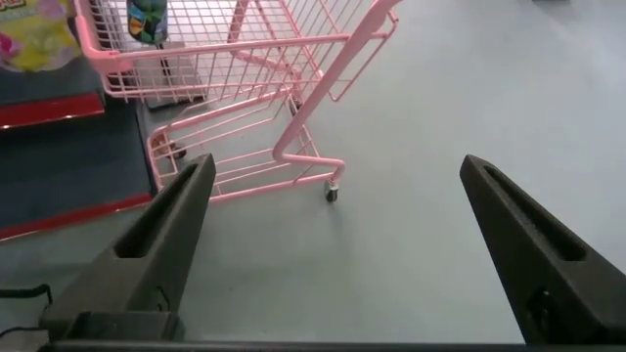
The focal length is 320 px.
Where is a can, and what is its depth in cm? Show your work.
Position in the image: (147, 20)
Edge pixels: (128, 22), (166, 22)
Apparent size = 166 - 128 = 38 px
Real size ~ 6.1 cm
Depth = focal length * real size / apparent size = 320 * 6.1 / 38 = 51.4 cm
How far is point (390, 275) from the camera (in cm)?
115.1
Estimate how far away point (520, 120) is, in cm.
167.1
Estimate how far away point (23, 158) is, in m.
0.893
